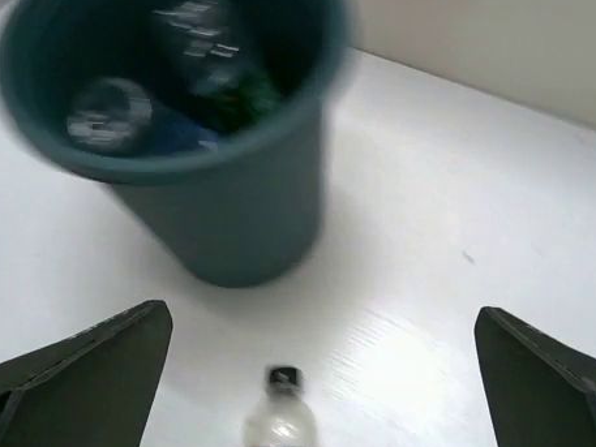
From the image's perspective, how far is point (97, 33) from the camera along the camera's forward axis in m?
0.426

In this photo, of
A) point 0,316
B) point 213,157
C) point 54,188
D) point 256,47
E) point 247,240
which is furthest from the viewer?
point 54,188

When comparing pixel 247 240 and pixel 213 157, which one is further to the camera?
pixel 247 240

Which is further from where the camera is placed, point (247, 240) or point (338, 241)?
point (338, 241)

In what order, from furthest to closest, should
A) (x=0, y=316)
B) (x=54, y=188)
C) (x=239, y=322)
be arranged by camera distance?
1. (x=54, y=188)
2. (x=0, y=316)
3. (x=239, y=322)

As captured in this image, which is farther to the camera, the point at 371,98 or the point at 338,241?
the point at 371,98

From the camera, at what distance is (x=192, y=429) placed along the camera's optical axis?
0.453 m

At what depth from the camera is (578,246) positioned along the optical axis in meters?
0.497

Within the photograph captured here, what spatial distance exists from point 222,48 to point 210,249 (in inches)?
6.57

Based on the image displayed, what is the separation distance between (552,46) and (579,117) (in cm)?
9.8

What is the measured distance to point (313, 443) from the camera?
413 millimetres

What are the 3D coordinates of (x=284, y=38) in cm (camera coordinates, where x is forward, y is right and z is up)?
(43.0, -1.0, 15.0)

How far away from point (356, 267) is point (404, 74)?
269 mm

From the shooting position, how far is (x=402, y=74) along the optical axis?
63.7 cm

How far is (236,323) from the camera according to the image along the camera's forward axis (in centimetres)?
49.9

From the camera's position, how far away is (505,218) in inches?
20.56

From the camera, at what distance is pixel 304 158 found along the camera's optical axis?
371 millimetres

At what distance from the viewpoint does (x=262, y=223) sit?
1.318 feet

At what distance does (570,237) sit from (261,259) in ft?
1.036

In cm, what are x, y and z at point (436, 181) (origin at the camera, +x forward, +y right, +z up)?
(55.5, 15.2, 4.6)

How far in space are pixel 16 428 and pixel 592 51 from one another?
58.0 cm

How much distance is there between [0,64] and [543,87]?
513 mm

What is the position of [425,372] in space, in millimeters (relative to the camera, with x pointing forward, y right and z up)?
(453, 117, -137)
